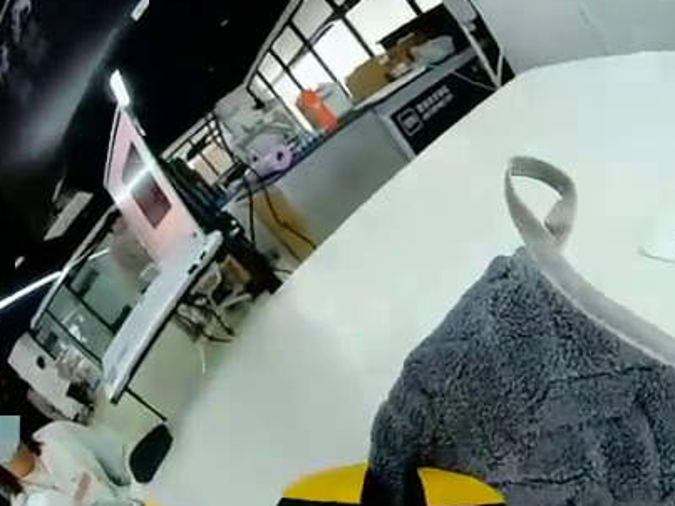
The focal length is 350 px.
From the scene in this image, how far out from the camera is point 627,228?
20.0cm

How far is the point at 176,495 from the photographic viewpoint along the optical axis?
32.1 centimetres

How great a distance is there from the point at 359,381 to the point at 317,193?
1.56 meters

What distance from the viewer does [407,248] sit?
390 mm

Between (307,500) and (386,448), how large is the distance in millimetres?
33

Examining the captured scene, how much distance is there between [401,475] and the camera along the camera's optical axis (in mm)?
94

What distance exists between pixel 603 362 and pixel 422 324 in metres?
0.20

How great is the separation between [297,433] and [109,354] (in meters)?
0.42

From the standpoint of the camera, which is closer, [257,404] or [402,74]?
[257,404]

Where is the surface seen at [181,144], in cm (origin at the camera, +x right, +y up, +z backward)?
(-246.2, 172.1, -496.8)

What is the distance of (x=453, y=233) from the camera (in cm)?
35.4

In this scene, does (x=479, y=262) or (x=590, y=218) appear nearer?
(x=590, y=218)

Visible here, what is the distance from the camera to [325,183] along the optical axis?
5.890 ft

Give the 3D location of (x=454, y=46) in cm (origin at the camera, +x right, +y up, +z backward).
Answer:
(71.7, 143.1, -199.8)

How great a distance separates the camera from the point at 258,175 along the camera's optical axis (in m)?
1.87

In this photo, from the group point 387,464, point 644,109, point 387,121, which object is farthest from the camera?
point 387,121

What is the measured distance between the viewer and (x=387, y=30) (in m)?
3.32

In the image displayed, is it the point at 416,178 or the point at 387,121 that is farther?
the point at 387,121

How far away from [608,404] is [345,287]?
34.9 cm

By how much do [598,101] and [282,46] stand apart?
17.422 feet

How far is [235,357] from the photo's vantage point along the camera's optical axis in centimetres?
48.3

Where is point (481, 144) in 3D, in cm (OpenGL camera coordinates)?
(21.4, 17.2, -49.3)

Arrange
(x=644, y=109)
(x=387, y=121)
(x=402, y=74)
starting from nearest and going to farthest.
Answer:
(x=644, y=109)
(x=387, y=121)
(x=402, y=74)
